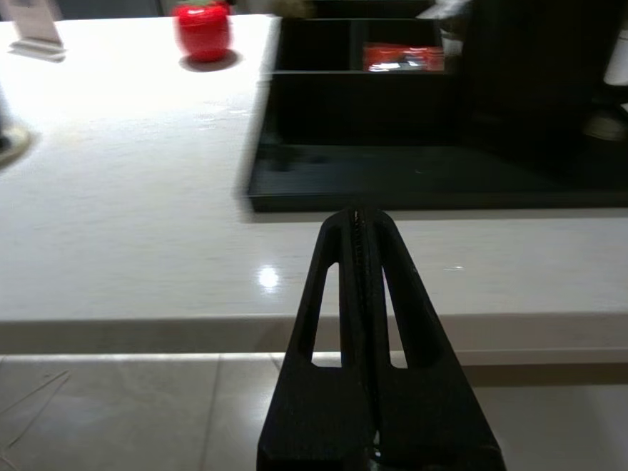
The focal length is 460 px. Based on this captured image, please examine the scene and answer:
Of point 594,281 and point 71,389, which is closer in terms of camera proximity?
point 594,281

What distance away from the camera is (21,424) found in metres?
1.117

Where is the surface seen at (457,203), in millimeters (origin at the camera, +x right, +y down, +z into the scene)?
(108, -24, 344)

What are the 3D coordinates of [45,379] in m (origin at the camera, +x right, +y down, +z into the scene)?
(-0.700, 0.376, 1.202)

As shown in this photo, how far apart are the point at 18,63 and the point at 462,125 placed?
0.521 meters

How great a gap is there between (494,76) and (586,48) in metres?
0.066

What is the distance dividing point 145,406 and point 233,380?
0.739 ft

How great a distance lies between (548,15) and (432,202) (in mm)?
158

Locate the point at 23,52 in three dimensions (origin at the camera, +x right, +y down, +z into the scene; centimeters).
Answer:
(-36.6, -23.1, 58.4)

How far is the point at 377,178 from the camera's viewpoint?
385 millimetres

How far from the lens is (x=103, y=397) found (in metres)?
1.174

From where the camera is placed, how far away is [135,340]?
0.975 feet

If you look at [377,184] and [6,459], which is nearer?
[377,184]

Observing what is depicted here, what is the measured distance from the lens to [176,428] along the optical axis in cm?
111.5

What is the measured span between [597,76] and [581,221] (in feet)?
0.387

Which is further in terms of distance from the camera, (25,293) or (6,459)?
(6,459)

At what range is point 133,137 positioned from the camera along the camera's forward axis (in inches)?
16.57

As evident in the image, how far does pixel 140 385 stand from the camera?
1.200 meters

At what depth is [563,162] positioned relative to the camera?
0.388 metres

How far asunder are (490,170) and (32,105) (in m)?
0.456

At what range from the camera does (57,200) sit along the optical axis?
0.358 metres

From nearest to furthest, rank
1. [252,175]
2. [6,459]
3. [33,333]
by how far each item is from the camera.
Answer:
[33,333], [252,175], [6,459]

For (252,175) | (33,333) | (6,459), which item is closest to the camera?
(33,333)
